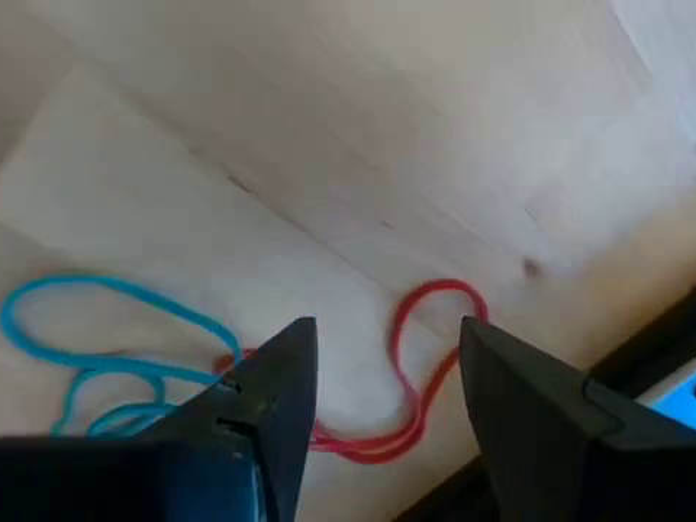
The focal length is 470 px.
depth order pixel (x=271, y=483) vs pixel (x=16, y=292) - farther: pixel (x=16, y=292)
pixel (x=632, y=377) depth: 0.183 m
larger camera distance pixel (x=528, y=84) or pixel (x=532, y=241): pixel (x=532, y=241)
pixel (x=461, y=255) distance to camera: 0.156 m
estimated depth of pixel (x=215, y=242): 0.141 m
